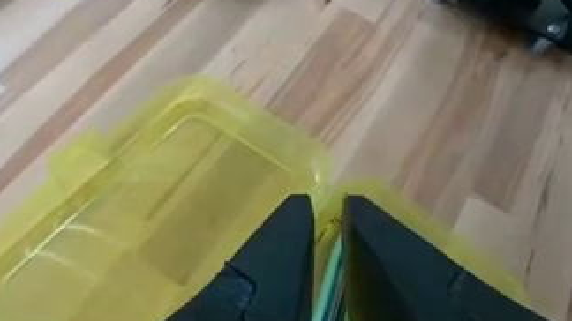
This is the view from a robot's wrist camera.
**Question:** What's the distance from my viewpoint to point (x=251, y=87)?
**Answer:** 0.447 m.

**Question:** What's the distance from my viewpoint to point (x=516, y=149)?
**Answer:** 0.459 m.

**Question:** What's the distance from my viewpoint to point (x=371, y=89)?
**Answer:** 0.467 m.

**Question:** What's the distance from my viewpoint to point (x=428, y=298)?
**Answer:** 0.068 m.

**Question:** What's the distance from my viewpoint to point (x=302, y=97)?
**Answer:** 0.449 m.

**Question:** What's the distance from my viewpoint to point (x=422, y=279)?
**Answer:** 0.073 m.

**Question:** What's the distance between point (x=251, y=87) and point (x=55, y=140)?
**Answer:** 0.149 m.

